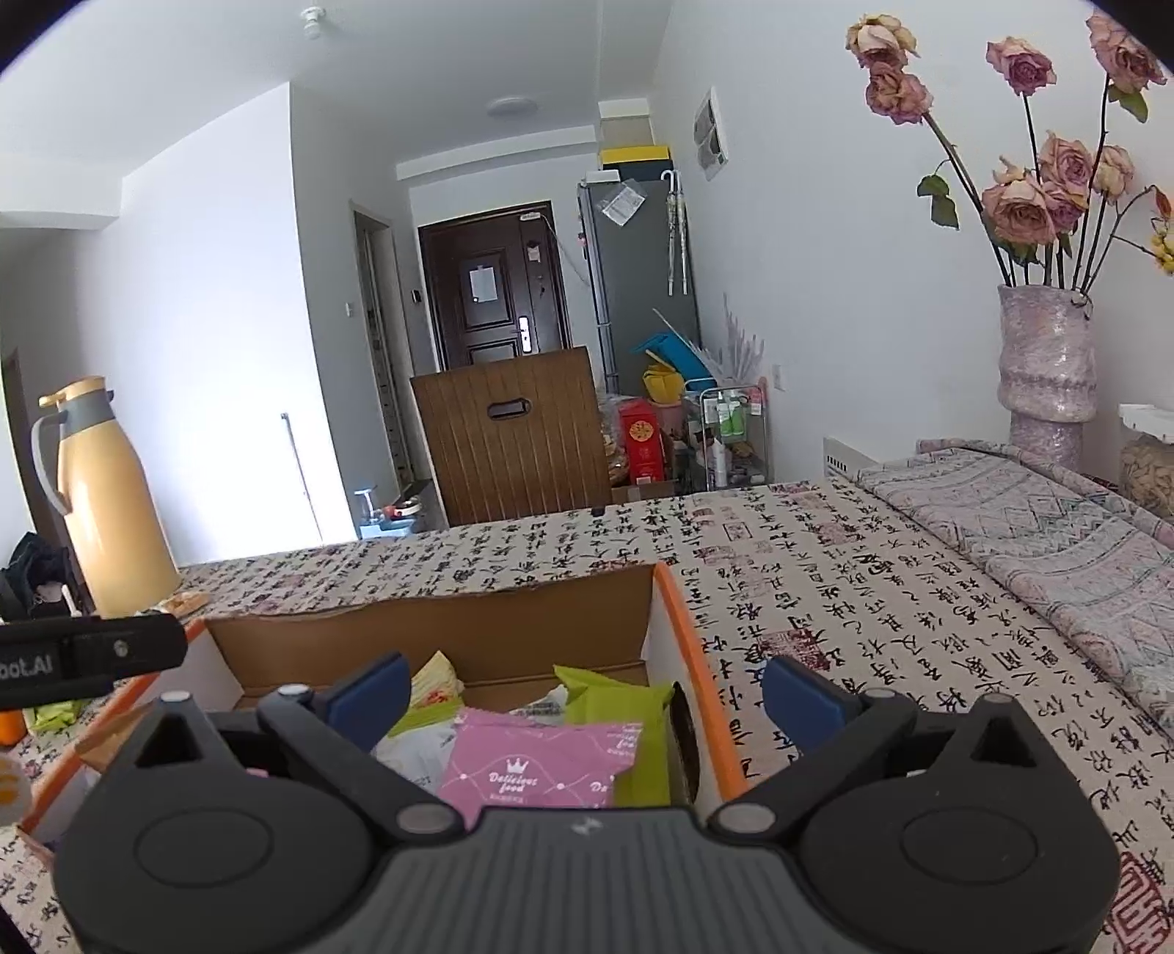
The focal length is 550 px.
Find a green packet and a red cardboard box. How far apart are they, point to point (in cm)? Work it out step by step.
Green packet: pixel (596, 697), depth ≈ 22.1 cm
Red cardboard box: pixel (637, 415), depth ≈ 188.9 cm
Difference across the image ≈ 50.2 cm
Depth difference = 188.9 − 22.1 = 166.8 cm
Straight-line distance = √(difference across the image² + depth difference²) = √(50.2² + 166.8²) = 174.2 cm
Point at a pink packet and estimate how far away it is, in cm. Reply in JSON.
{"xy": [511, 766], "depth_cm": 17.7}
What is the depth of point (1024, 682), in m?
0.236
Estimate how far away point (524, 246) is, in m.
4.197
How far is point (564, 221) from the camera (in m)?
4.095
